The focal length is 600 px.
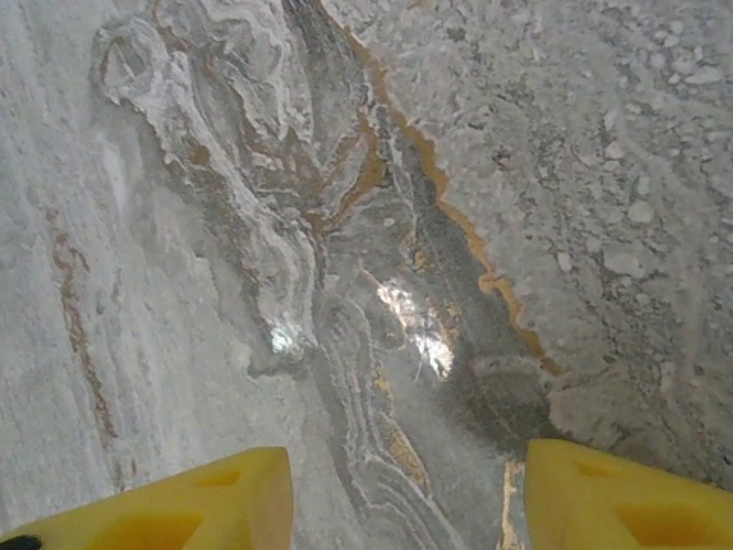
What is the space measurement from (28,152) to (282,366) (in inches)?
4.76

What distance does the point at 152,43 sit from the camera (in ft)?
0.477

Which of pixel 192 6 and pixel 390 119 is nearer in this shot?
pixel 390 119

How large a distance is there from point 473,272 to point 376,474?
0.155 feet

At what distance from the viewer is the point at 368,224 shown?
112 mm

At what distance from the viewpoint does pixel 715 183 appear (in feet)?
0.249

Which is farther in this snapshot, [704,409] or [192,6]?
[192,6]

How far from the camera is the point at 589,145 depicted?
0.085m

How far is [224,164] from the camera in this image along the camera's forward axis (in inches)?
5.31

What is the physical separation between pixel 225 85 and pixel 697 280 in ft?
0.335

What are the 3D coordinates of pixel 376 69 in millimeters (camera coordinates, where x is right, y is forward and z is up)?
(2, 106, 38)

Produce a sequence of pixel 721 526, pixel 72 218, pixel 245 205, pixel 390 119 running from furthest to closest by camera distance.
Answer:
pixel 72 218, pixel 245 205, pixel 390 119, pixel 721 526

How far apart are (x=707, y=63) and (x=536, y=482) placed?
6.3cm

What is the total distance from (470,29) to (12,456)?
22.4 centimetres

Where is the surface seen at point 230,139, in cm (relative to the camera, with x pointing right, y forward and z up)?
(-3.0, 13.3, 3.0)

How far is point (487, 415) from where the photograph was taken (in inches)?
4.03

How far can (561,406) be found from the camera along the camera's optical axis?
9.4 centimetres

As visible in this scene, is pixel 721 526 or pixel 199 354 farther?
pixel 199 354

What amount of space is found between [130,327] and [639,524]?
0.453 feet

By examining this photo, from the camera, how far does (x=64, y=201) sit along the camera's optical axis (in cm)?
18.0

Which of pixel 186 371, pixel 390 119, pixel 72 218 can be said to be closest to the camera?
pixel 390 119

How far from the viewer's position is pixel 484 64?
0.307 feet

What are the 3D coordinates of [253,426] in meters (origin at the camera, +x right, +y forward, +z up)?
(-0.026, 0.141, -0.035)
